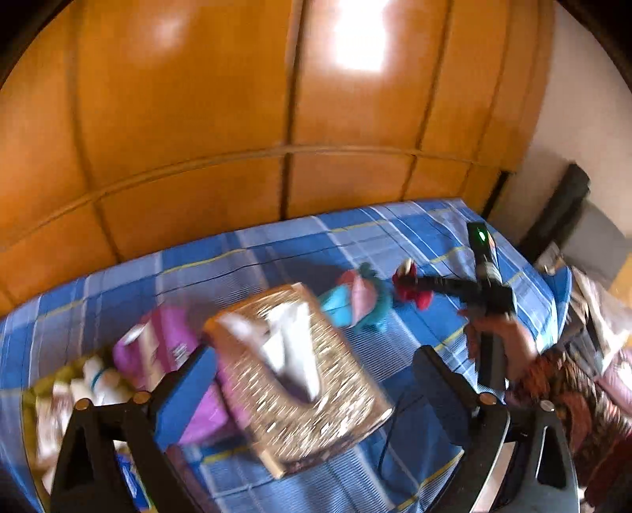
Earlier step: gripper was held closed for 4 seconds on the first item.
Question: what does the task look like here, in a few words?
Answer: sorting or tidying items on a cloth

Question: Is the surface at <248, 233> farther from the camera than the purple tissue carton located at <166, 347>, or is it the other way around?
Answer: the surface at <248, 233>

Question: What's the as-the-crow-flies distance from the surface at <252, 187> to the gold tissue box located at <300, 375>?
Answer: 38.4 cm

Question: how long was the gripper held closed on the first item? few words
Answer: 4 seconds

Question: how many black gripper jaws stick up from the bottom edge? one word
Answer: two

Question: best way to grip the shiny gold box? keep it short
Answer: by its sides, without crushing it

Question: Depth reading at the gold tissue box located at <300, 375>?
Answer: 18.2 cm

